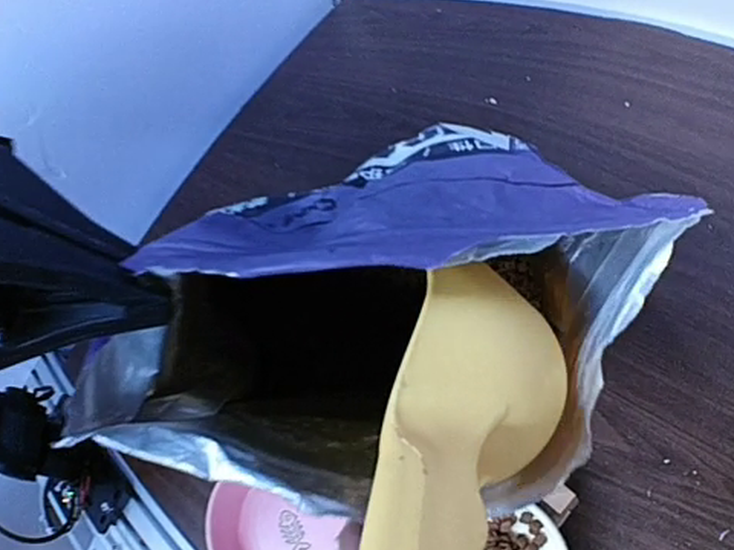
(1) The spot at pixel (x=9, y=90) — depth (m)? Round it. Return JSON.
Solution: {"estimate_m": 0.50}
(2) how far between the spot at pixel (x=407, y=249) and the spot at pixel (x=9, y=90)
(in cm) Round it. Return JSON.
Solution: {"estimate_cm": 62}
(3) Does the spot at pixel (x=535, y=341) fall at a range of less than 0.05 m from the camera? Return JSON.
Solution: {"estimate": false}
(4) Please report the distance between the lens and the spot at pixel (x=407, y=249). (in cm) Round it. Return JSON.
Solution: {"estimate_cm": 13}
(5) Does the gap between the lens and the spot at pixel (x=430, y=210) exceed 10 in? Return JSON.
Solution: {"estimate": false}
